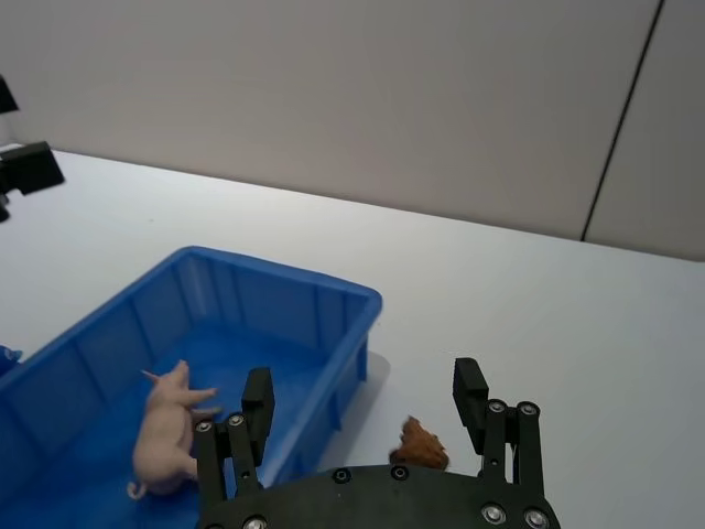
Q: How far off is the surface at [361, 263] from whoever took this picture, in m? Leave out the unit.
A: 0.466
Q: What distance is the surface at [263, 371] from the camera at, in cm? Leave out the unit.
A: 17.0
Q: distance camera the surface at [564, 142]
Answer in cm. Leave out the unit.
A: 45.5
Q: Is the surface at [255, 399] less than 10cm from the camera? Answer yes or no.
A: No
